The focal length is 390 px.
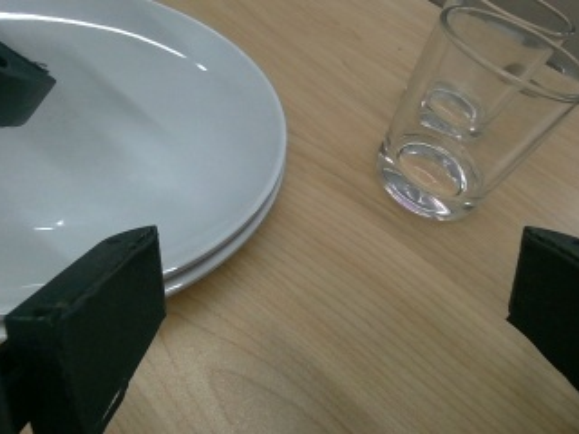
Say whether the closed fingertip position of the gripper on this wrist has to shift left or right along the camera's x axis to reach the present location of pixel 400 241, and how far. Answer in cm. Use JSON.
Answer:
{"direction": "right", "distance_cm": 4.3}

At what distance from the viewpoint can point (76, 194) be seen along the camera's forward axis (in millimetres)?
161

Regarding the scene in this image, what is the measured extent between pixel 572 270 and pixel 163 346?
0.120 meters

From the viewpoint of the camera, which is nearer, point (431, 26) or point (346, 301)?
point (346, 301)

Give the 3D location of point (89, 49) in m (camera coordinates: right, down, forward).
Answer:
(-0.108, -0.091, 0.215)

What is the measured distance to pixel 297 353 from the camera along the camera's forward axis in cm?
14.6

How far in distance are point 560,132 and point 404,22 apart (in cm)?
18.0

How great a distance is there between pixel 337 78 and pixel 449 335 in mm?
193

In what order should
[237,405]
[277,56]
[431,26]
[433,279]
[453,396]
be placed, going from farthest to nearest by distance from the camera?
[431,26] → [277,56] → [433,279] → [453,396] → [237,405]

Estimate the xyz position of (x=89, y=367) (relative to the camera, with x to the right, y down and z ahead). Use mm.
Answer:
(-32, 24, 63)

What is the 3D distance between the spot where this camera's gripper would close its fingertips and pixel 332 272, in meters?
0.064

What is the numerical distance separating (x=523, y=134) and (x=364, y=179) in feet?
0.266

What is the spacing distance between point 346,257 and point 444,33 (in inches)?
4.16

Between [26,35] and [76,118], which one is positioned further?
[26,35]

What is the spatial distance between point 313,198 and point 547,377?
13.2cm

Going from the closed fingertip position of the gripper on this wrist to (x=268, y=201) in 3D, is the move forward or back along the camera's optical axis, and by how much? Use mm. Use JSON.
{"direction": "forward", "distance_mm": 51}

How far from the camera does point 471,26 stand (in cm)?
19.7

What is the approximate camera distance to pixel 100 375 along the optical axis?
0.066m

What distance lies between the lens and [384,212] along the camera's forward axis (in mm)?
206

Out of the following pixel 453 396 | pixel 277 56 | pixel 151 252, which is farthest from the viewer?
pixel 277 56

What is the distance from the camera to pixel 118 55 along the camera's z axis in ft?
0.720

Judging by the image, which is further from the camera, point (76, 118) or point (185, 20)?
point (185, 20)

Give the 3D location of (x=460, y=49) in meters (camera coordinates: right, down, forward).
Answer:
(0.069, -0.067, 0.155)

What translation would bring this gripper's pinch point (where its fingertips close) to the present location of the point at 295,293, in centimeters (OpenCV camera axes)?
(-1.0, 2.5, 4.9)

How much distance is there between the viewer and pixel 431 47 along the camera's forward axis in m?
0.174

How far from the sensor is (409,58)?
336mm

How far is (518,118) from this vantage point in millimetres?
158
